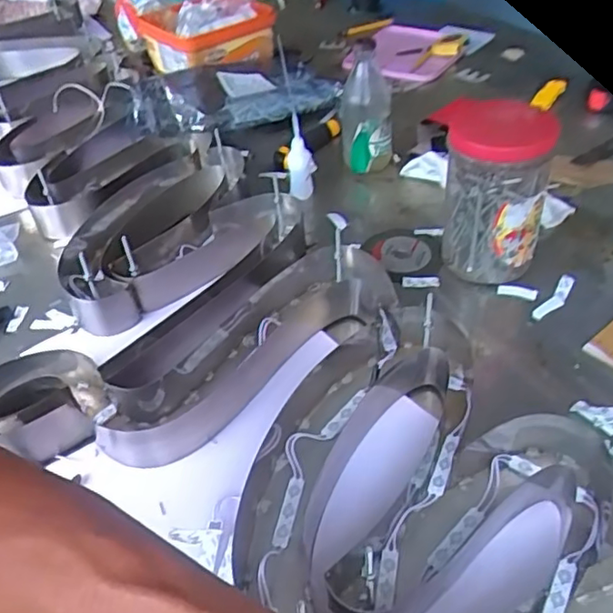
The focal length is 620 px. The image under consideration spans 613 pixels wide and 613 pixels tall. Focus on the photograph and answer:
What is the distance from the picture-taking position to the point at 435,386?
23.10 inches

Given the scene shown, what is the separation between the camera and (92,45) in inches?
51.22

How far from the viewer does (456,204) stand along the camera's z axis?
2.140ft

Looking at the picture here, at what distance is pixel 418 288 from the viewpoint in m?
0.698

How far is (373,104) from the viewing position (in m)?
0.820

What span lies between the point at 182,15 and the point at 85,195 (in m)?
0.433

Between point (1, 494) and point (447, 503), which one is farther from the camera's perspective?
point (447, 503)

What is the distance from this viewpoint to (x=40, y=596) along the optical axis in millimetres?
267

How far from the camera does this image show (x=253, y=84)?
1008 millimetres

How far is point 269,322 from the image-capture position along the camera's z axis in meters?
0.644

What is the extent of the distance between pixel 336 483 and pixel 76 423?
0.234 metres

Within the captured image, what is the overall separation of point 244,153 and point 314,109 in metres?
0.146

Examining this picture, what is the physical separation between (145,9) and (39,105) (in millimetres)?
547

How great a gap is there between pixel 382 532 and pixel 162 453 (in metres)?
0.196

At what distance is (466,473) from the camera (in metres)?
0.505

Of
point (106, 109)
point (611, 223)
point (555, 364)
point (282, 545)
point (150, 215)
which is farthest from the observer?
point (106, 109)

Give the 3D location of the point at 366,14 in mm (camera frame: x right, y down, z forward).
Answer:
(141, -683, 1458)

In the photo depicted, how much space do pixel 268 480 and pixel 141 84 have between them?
714 millimetres

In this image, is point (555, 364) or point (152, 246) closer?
point (555, 364)

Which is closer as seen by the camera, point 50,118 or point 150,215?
point 150,215

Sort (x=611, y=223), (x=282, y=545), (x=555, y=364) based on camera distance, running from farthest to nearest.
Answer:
(x=611, y=223) > (x=555, y=364) > (x=282, y=545)

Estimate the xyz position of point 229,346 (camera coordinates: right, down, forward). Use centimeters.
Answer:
(-7.9, 4.1, 63.8)

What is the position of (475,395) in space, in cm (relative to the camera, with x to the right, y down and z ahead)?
(15.6, 8.2, 57.8)
